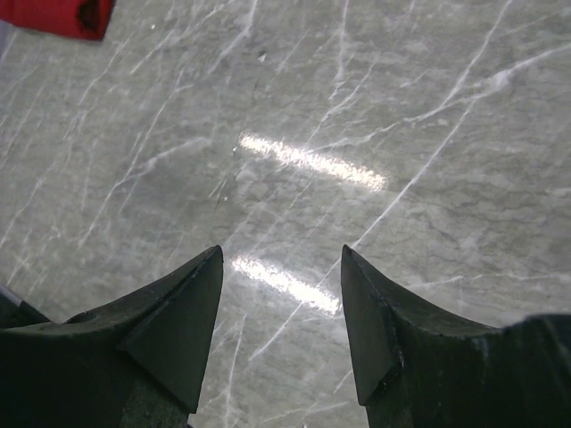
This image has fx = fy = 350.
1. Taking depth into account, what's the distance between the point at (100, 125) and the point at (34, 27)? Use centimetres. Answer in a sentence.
Taking depth into account, the point at (100, 125) and the point at (34, 27) are 20.2 cm apart.
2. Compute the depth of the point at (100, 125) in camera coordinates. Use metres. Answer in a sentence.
The point at (100, 125) appears at a camera distance of 0.477 m.
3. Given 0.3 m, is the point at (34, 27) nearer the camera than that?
no
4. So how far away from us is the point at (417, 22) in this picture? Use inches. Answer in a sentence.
The distance from the camera to the point at (417, 22) is 12.5 in.
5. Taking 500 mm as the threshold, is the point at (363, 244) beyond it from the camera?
no
